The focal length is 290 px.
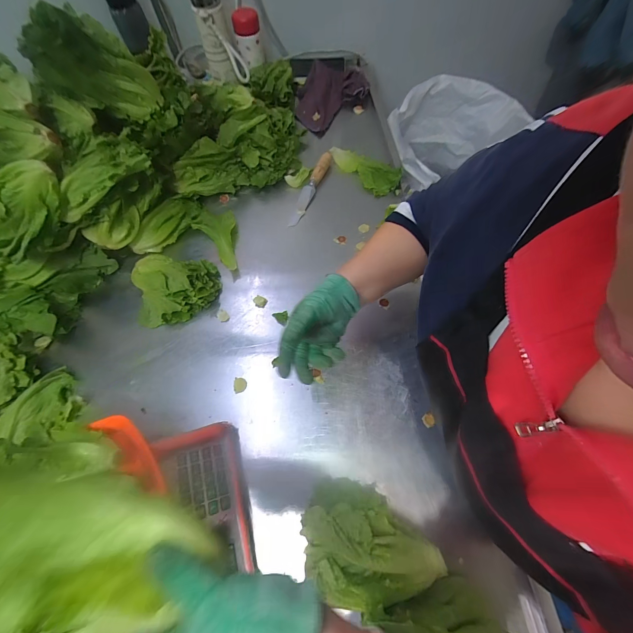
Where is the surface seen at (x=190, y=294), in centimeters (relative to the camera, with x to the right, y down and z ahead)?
(-22.7, -3.9, 52.3)

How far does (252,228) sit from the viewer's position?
634mm

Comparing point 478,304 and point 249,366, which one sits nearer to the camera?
point 478,304

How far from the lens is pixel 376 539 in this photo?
0.364 m

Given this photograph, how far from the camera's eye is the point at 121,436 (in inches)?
13.96

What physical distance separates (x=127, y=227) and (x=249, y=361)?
1.127ft

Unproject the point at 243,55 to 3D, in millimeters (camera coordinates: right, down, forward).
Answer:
(-204, -728, 799)

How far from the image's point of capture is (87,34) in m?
0.439

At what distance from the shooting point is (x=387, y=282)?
1.310 feet

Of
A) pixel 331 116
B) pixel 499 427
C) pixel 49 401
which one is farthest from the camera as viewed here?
pixel 331 116

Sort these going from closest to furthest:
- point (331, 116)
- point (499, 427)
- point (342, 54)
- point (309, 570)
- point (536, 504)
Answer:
point (536, 504), point (499, 427), point (309, 570), point (331, 116), point (342, 54)

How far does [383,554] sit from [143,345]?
1.573ft

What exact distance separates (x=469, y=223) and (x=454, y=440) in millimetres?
210

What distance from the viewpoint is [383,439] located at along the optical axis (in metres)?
0.455

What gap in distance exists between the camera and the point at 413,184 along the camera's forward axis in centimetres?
75.1

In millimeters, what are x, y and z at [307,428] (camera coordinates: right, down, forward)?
(-14, 174, 462)

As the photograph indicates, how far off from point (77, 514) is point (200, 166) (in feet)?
2.144

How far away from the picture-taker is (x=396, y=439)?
0.453 meters

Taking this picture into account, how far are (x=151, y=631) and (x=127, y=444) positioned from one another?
0.204m

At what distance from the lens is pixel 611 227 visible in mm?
162

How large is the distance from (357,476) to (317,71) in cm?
101.0

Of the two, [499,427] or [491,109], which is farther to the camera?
[491,109]

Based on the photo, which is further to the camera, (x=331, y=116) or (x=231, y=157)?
(x=331, y=116)
